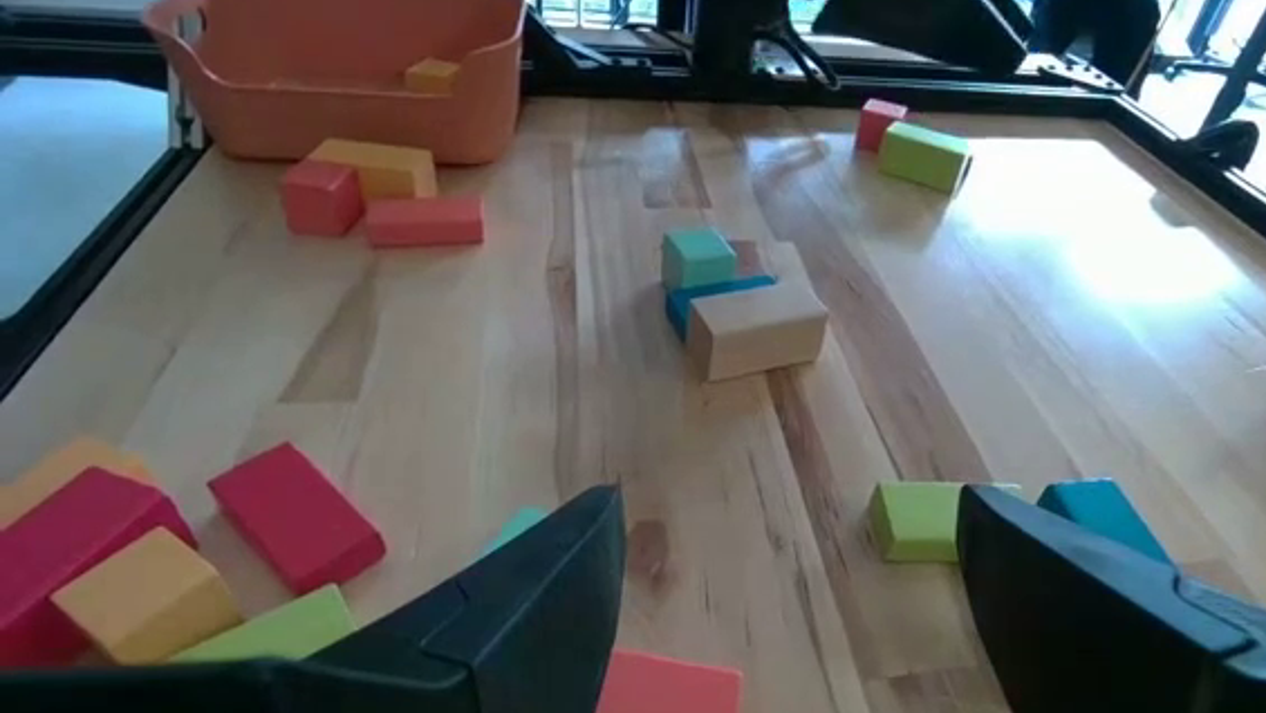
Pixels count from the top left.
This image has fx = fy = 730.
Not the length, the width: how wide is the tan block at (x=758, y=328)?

3.6cm

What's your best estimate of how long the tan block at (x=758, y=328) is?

6.6cm

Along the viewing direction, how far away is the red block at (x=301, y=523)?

24.6cm

